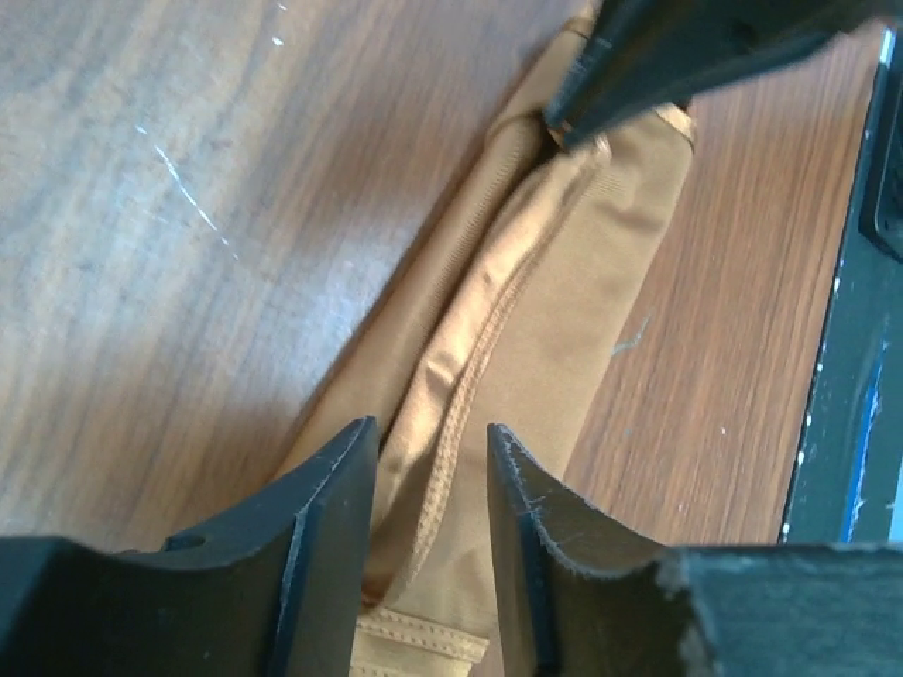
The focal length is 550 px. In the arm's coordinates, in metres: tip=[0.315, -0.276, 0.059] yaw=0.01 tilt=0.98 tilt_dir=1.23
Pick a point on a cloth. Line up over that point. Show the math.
Cloth: at (500, 325)
Going straight down, the gripper lands at: (386, 423)
Offset right in the picture ≈ 0.045 m
Offset up in the picture ≈ 0.034 m
Picture right, in the arm's axes = (cos(yaw), sin(yaw)) = (cos(0.01), sin(0.01)) = (1.000, 0.010)
Picture up, in the arm's axes = (-sin(yaw), cos(yaw)) = (-0.010, 1.000)
Move = offset right * picture right + offset up * picture up = 0.045 * (1.000, 0.010) + 0.034 * (-0.010, 1.000) = (0.045, 0.034) m
Goal = tip + move = (0.315, -0.276) + (0.045, 0.034) = (0.360, -0.242) m
Length of the move = sqrt(0.045^2 + 0.034^2) = 0.056 m
Lined up already (within 0.02 m)? 0.056 >= 0.02, so no
